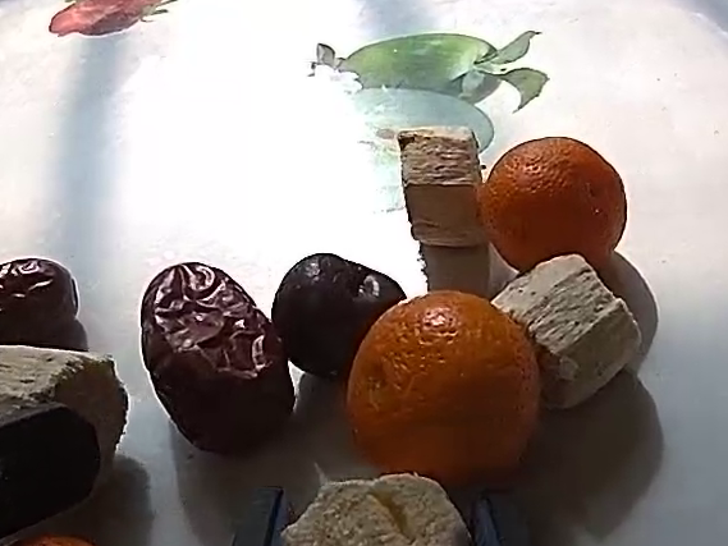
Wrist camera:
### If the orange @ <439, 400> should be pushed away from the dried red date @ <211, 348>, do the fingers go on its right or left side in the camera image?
left

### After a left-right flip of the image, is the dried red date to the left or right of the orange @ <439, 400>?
right

